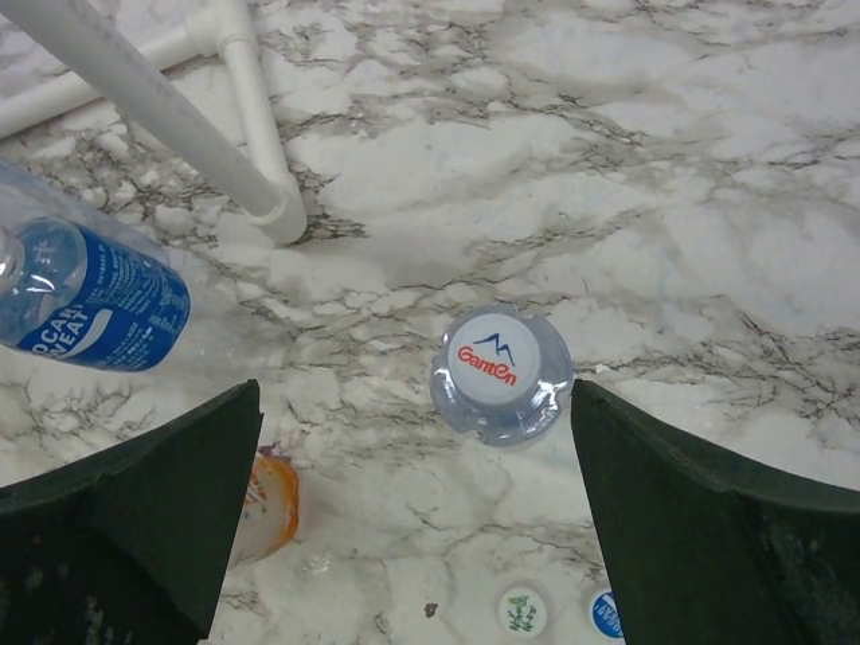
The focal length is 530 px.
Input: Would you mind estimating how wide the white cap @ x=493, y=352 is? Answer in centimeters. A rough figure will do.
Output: 3 centimeters
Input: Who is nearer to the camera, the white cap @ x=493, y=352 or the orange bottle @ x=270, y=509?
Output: the white cap
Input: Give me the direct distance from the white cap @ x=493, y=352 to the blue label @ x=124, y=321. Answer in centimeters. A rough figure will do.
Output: 19 centimeters
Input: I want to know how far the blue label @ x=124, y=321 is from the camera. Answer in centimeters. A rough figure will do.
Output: 26 centimeters
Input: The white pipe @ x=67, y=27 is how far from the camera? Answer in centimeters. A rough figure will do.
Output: 20 centimeters
